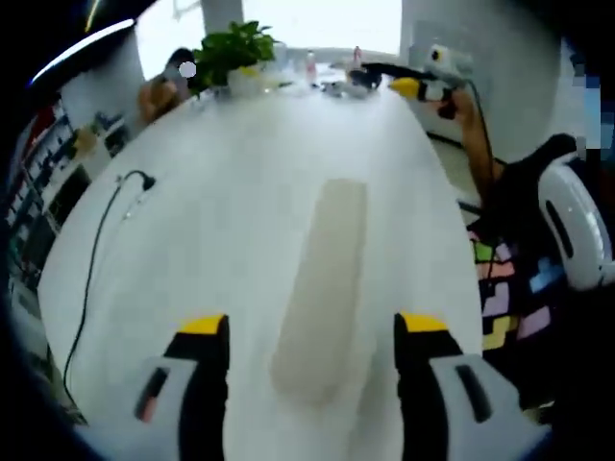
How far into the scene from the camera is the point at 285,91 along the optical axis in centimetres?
67.6

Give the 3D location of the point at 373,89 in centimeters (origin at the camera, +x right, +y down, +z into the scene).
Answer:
(25.4, -58.5, 67.8)

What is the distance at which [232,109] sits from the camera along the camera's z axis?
57.2 centimetres

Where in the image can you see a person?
[519, 197]

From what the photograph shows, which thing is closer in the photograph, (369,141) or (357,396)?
(357,396)

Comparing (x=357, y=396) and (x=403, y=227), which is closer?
(x=357, y=396)

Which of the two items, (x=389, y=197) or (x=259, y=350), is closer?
(x=259, y=350)

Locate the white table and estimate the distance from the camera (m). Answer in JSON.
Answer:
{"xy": [211, 192], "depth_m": 0.297}

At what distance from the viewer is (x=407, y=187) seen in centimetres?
28.4

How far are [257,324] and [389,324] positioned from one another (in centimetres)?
12.8

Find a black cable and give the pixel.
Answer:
(93, 259)

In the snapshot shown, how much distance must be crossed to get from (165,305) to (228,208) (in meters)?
0.16

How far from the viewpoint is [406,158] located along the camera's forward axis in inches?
13.21

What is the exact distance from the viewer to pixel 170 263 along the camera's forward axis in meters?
0.22

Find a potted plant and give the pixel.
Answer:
(231, 48)

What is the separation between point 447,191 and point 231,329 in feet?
1.19

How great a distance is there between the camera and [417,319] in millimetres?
94

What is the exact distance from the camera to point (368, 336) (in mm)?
162

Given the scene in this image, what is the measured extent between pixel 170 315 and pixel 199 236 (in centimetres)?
11.3

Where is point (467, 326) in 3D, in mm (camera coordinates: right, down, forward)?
(168, 107, 151)

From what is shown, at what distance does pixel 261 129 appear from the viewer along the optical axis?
1.426 feet
